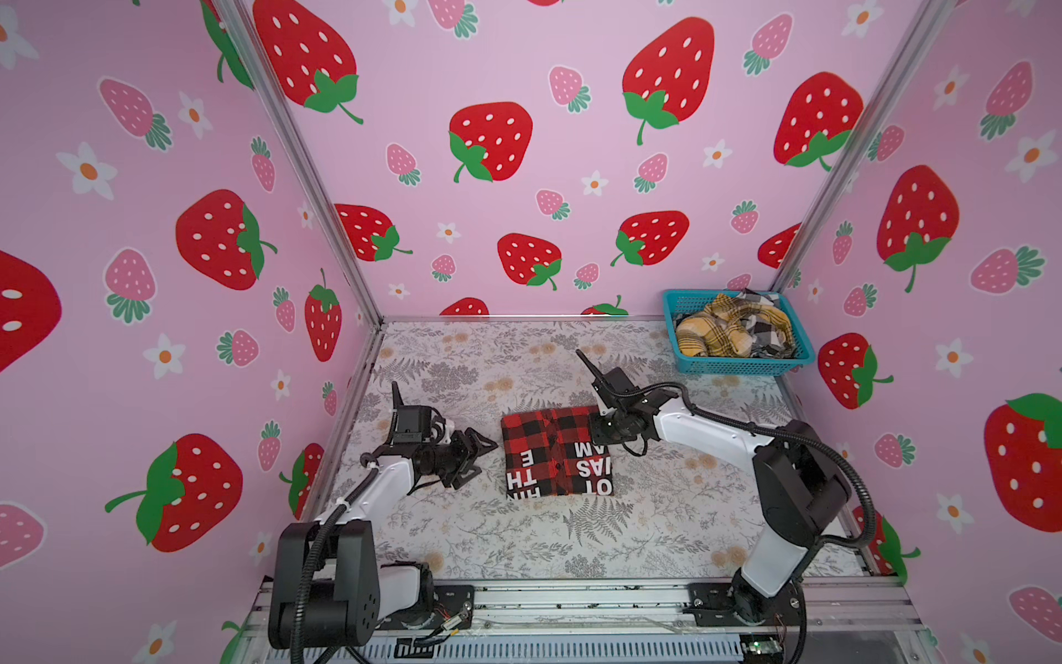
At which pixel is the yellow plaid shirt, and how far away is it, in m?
(727, 328), 1.076 m
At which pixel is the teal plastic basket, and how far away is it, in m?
(677, 301), 1.180 m
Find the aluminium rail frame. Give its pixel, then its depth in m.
(641, 621), 0.742 m
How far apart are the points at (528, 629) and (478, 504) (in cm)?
25.4
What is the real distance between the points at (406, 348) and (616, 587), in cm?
80.9
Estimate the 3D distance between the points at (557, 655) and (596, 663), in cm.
7.0
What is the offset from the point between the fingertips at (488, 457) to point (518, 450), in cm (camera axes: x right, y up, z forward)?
6.1, 0.5, 4.8
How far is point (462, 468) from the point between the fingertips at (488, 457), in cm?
9.7
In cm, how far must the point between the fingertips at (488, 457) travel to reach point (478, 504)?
10.7
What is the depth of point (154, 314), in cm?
56.0
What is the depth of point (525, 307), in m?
1.24
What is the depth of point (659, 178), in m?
0.95
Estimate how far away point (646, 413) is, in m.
0.65
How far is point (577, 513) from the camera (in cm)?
86.9
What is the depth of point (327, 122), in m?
0.84
